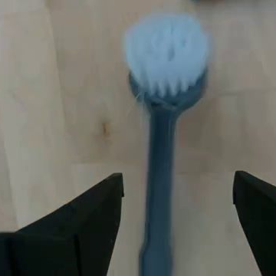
Is the surface at x=64, y=248 nearer to the point the photo was taken from than the grey-handled brush at pixel x=160, y=131? Answer: Yes
Let me know the depth of the surface at x=70, y=163. Use cm. Roughly is fine. Say it as you would aloud. Answer: Seventeen centimetres
which is nearer, the surface at x=272, y=263 or the surface at x=131, y=130 Answer: The surface at x=272, y=263
Give me the direct distance from the surface at x=131, y=130 to the grey-handled brush at pixel x=160, y=131. Use cm. Roughly is fine. Say it as you would aloud. Answer: Two centimetres
What distance separates the surface at x=115, y=38 from the surface at x=272, y=263, in cm? Roughly is fine. Say it as you would aloud. Answer: Fourteen centimetres
Quick check: how far is the surface at x=102, y=19 from the surface at x=70, y=163, in cm? Roughly is fine. Say it as you would aloud. Answer: Nine centimetres
